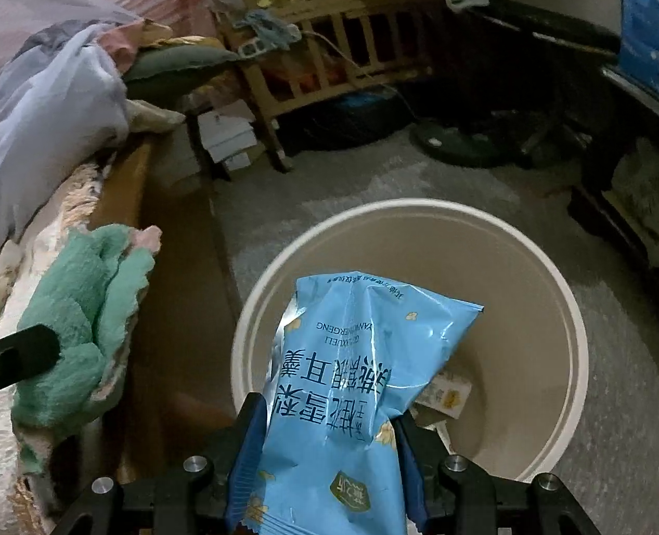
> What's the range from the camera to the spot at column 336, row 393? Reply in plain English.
The spot at column 336, row 393 sits about 9.8 centimeters away.
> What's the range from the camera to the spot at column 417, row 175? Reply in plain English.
The spot at column 417, row 175 sits about 89.2 centimeters away.
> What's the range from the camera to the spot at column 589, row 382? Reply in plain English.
The spot at column 589, row 382 sits about 43.2 centimeters away.
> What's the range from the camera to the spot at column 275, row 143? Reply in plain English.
The spot at column 275, row 143 sits about 97.9 centimeters away.
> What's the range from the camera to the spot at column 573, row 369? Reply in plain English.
The spot at column 573, row 369 sits about 16.6 centimeters away.
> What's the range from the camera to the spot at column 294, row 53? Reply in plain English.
The spot at column 294, row 53 sits about 79.9 centimeters away.
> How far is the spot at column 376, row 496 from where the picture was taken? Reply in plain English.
Roughly 7.0 centimeters from the viewpoint.
